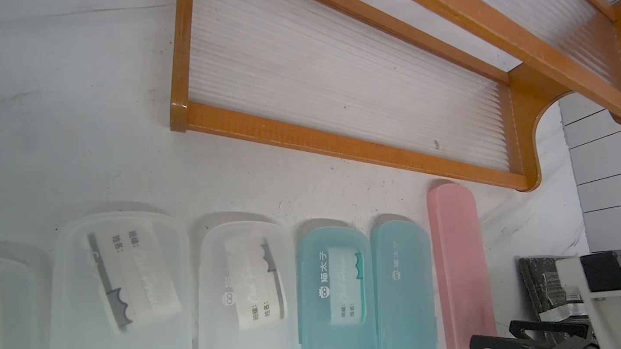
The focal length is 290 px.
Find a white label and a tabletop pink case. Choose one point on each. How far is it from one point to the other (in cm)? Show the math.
White label: at (139, 295), depth ~ 20.7 cm
Tabletop pink case: at (453, 211), depth ~ 37.3 cm
Difference in the image plane ~ 29.9 cm
Depth difference = 37.3 - 20.7 = 16.6 cm
Distance = sqrt(difference in the image plane**2 + depth difference**2) = sqrt(29.9**2 + 16.6**2) = 34.2 cm
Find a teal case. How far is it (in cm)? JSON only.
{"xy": [337, 311], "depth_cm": 28.0}
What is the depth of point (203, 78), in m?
0.25
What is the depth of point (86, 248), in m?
0.20
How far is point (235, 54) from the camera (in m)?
0.27
